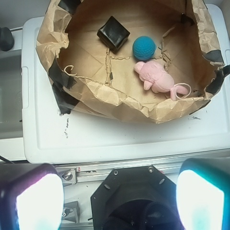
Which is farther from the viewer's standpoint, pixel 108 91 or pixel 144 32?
pixel 144 32

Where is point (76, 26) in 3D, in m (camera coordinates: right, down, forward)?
(-0.077, -0.174, 0.305)

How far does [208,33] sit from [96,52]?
0.624 feet

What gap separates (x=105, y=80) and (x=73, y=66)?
2.71 inches

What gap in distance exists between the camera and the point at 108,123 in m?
0.310

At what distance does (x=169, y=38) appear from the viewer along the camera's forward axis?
0.960ft

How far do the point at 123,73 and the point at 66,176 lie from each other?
0.752 ft

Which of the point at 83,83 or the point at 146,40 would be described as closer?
the point at 83,83

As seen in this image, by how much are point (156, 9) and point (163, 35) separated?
50 mm

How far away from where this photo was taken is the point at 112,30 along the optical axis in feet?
0.922

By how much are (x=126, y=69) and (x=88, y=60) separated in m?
0.076

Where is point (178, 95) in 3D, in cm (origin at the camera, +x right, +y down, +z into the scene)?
(11.1, -3.5, 27.4)

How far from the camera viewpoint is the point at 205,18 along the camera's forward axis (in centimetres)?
19.9

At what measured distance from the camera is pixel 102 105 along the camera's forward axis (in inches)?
8.03

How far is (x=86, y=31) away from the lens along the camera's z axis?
306 millimetres

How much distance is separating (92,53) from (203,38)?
0.190m

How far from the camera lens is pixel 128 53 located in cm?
29.9

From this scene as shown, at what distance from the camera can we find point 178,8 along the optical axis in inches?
10.29

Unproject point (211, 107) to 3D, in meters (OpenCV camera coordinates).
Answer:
(0.194, -0.015, 0.309)

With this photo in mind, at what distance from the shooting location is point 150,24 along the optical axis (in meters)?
0.298
